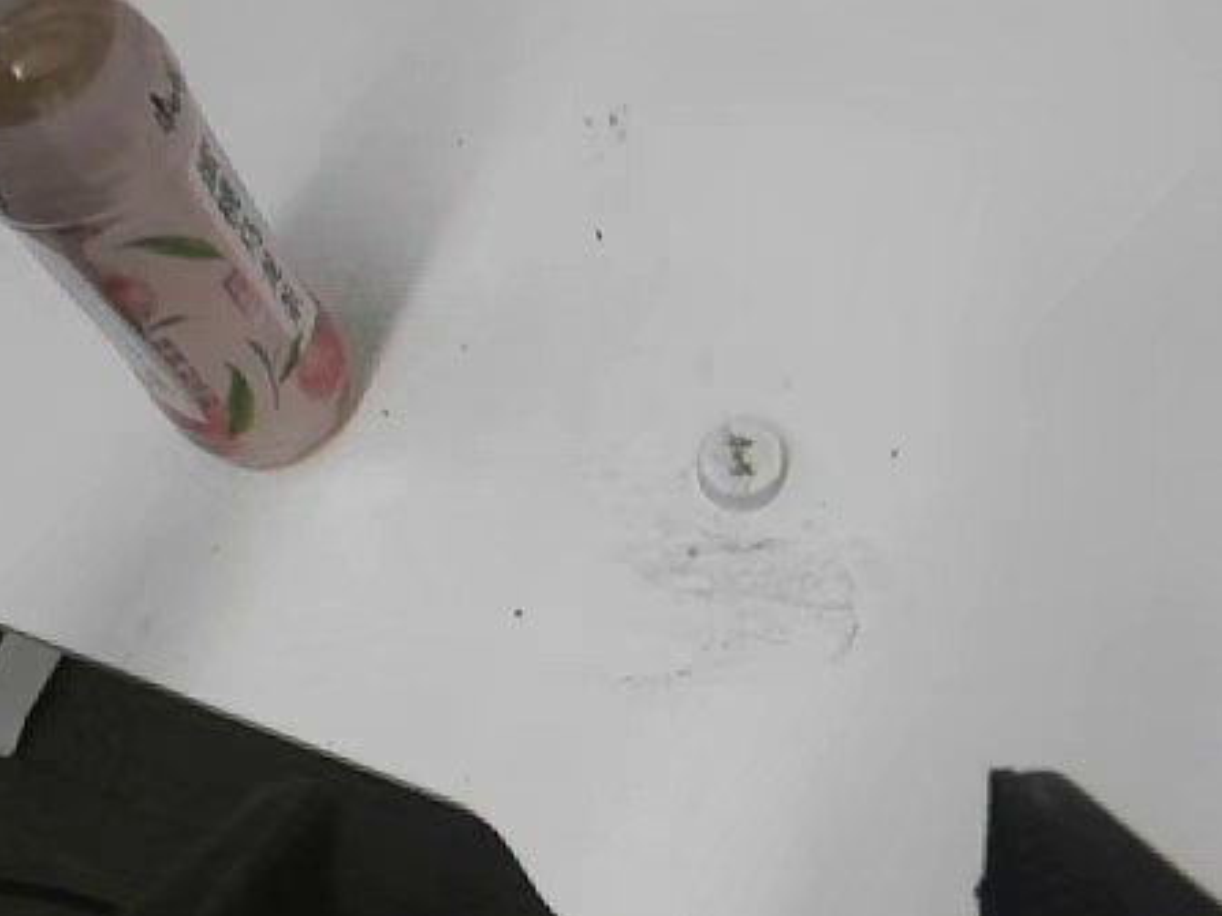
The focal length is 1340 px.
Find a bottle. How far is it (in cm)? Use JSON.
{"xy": [53, 102], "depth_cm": 31.9}
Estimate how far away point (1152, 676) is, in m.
0.429
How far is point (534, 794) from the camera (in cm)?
43.3
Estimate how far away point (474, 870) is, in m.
1.213
